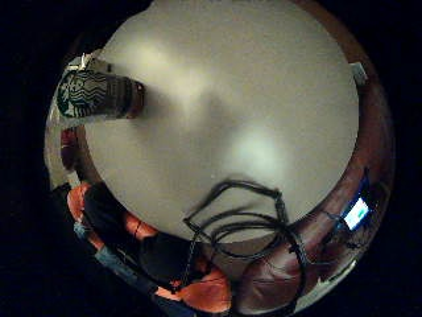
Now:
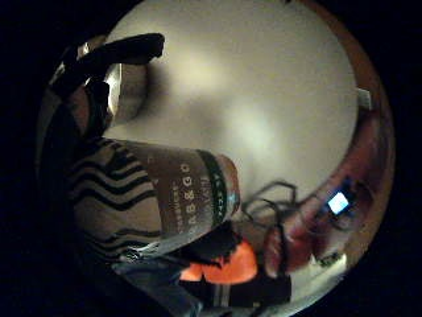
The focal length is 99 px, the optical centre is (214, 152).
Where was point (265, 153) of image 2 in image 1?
[189, 128]
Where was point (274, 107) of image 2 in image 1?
[187, 64]
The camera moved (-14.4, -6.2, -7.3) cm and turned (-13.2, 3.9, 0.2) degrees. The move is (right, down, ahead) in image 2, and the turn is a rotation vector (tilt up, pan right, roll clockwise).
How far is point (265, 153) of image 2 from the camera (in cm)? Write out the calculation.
In image 1: (189, 128)
Lens distortion: too large to triangulate
Estimated depth ≈ 18.7 cm
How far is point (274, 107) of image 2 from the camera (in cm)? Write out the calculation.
In image 1: (187, 64)
Lens distortion: too large to triangulate
Estimated depth ≈ 14.2 cm
